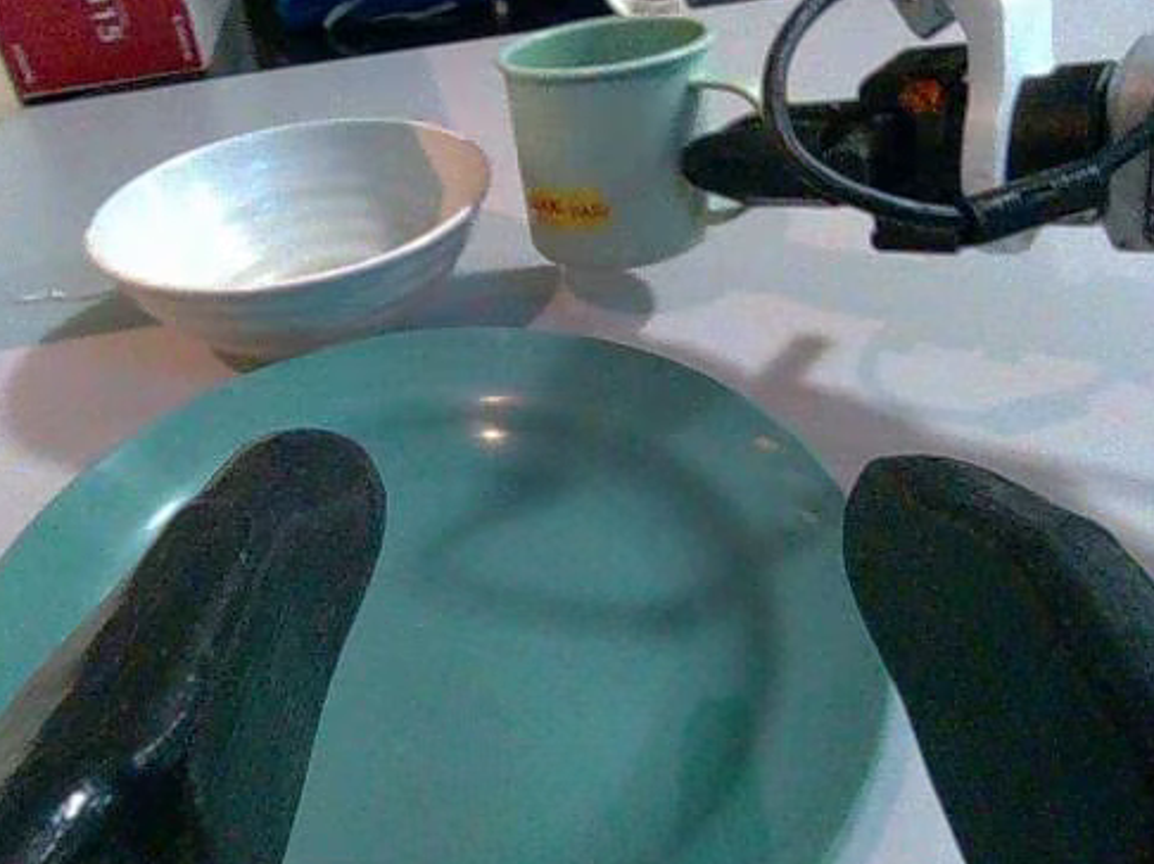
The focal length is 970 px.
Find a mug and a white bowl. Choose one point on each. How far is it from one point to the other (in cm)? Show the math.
Mug: pixel (604, 93), depth ≈ 32.3 cm
White bowl: pixel (283, 240), depth ≈ 42.8 cm
Gap in the image plane ≈ 13.8 cm
Depth gap = 42.8 − 32.3 = 10.5 cm
Total distance = √(gap in the image plane² + depth gap²) = √(13.8² + 10.5²) = 17.3 cm
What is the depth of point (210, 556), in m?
0.071
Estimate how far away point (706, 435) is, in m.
0.291
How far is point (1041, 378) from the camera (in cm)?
33.8
